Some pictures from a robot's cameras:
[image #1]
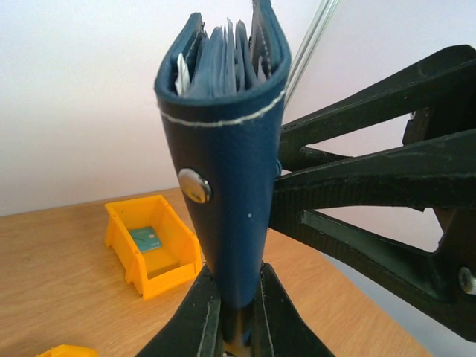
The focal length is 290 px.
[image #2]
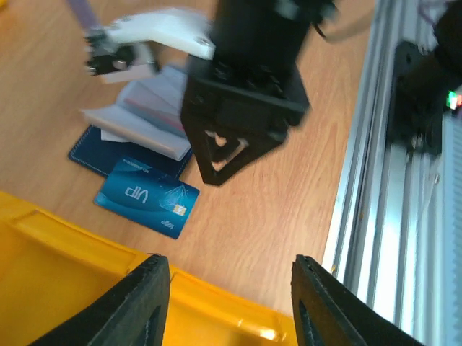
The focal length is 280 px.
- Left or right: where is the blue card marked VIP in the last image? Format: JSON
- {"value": "left"}
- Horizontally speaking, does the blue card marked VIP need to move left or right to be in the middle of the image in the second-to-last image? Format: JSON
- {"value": "right"}
